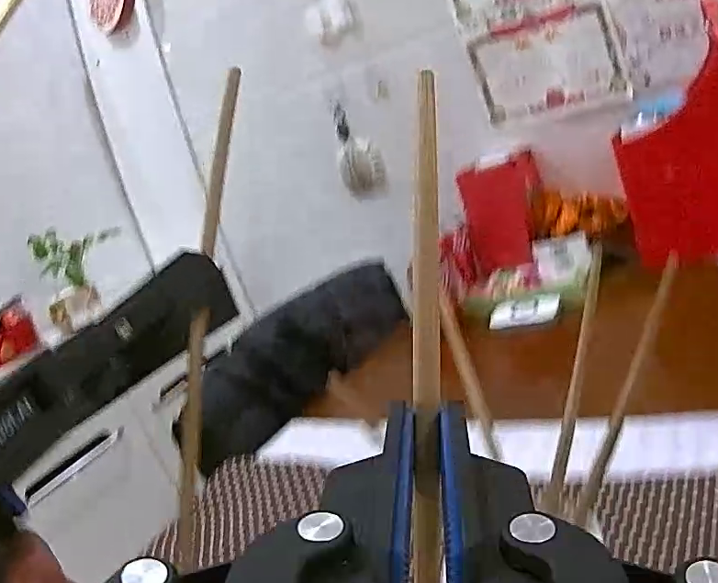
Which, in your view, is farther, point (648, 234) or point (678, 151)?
point (648, 234)

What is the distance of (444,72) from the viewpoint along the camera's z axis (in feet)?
3.347

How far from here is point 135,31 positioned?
1420 millimetres

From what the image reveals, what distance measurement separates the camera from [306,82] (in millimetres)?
1205

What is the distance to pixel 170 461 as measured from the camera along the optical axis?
52.45 inches

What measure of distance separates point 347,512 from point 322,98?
1.203 meters

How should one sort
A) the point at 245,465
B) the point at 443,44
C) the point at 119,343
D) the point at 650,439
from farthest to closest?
the point at 443,44
the point at 245,465
the point at 650,439
the point at 119,343

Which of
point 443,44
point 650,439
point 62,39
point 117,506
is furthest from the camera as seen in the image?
point 62,39

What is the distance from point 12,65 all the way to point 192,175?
706mm

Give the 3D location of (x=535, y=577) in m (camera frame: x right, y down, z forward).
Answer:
(0.024, 0.041, 0.071)

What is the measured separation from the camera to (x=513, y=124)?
3.244 feet

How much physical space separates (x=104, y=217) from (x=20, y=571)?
169.1 centimetres

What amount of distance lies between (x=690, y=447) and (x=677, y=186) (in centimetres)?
44.8

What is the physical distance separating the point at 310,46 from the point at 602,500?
1084 millimetres

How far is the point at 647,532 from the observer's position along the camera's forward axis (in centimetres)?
33.3

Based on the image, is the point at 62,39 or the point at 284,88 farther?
the point at 62,39

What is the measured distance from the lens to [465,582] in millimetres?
71

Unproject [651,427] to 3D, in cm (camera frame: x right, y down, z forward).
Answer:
(25.0, 12.0, 43.5)

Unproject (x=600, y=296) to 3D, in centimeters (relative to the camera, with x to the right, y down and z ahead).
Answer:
(34.1, 0.7, 75.2)

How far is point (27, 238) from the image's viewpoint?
1415mm

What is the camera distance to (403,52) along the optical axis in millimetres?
1051

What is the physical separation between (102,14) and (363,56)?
873mm

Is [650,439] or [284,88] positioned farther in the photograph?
[284,88]
